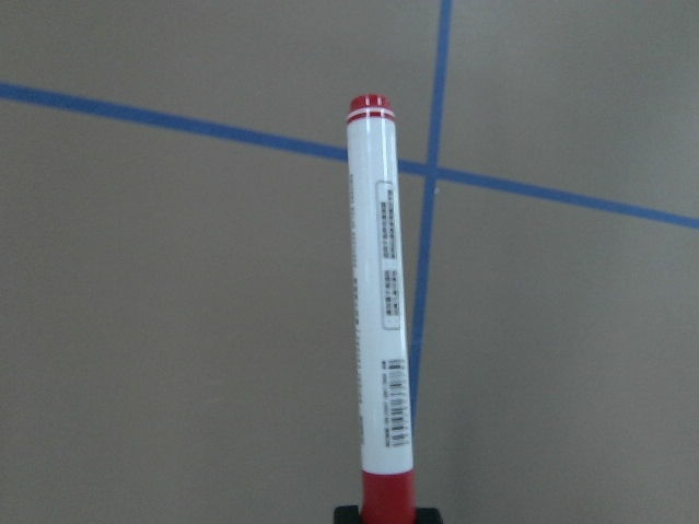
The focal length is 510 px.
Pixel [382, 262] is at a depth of 14 centimeters.
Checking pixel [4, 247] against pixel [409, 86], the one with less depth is pixel [4, 247].
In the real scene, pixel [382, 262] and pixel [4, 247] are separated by 27 centimeters, point to point.
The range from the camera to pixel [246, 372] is 35 centimeters.
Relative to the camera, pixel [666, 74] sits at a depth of 48 centimeters.
